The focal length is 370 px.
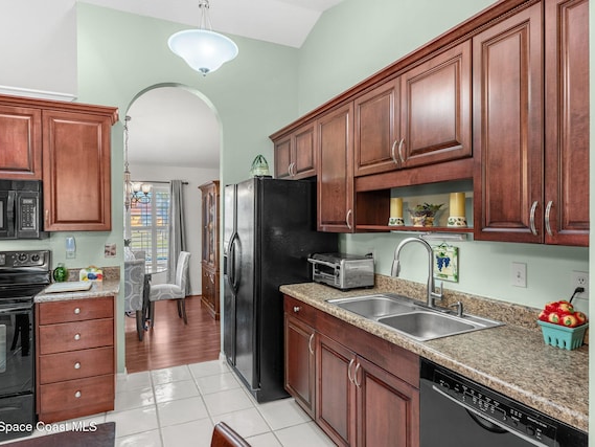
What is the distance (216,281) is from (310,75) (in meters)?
3.09

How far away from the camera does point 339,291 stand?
8.51 feet

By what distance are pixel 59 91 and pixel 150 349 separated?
2735mm

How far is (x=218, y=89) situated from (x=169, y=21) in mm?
688

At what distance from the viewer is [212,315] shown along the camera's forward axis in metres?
5.35

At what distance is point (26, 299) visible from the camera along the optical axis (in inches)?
93.2

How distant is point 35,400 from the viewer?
2.38 metres

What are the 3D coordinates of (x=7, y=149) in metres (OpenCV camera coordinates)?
(-2.06, -0.53, 2.57)

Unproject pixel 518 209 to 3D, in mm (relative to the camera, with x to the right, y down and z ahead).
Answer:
(872, -54, 1472)

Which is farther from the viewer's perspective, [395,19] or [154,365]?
[154,365]

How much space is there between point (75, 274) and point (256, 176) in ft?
5.51

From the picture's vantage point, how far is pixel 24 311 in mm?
2327

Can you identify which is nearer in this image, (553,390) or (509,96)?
(553,390)

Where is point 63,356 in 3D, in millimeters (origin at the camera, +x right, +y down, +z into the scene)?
(-1585, 898, 2448)

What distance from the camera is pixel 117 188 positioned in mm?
3073

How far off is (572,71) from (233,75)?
2.90 metres

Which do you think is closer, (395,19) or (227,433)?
(227,433)

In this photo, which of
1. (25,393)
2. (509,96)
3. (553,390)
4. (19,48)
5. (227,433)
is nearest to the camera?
(227,433)

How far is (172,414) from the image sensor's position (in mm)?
2627

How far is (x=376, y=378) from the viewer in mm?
1799

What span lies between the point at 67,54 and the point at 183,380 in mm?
3007

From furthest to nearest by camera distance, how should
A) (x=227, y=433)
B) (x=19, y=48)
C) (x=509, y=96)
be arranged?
(x=19, y=48) > (x=509, y=96) > (x=227, y=433)

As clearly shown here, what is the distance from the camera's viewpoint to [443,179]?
6.02 ft
